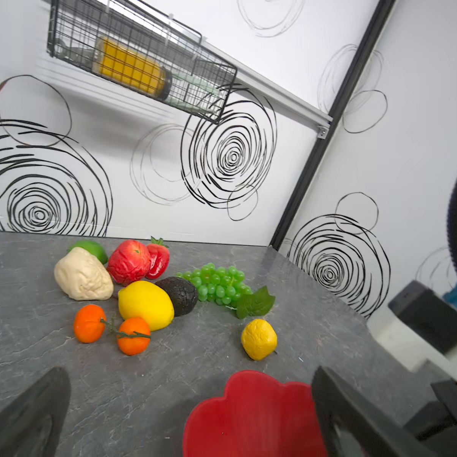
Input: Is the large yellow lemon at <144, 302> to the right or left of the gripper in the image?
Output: left
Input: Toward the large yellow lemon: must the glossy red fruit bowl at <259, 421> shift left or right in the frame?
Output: left
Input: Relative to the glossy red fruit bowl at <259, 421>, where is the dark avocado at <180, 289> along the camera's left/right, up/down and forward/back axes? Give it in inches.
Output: left: 3.7 inches, up: 4.5 inches and forward: 4.9 inches
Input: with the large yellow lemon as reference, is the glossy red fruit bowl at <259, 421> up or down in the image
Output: down
